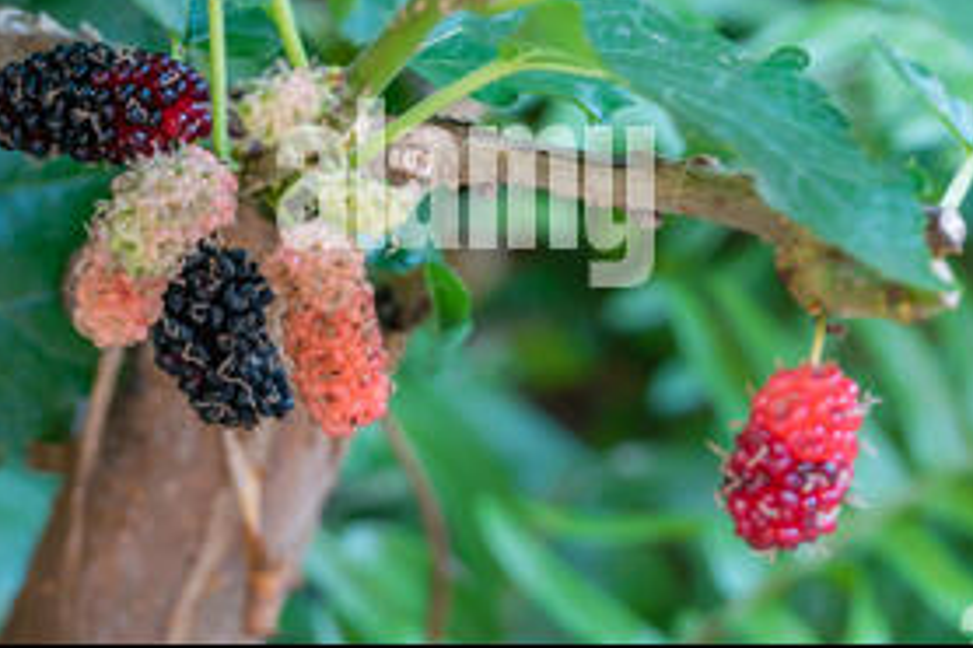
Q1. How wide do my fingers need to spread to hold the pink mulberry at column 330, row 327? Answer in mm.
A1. Just about 10 millimetres.

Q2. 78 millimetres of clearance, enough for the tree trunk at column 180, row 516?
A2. yes

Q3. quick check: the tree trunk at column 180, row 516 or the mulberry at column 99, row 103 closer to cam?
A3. The nearer one is the mulberry.

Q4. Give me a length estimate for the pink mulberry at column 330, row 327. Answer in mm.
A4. 23 millimetres.

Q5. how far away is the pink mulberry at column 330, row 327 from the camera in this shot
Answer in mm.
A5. The camera is 246 millimetres from the pink mulberry at column 330, row 327.

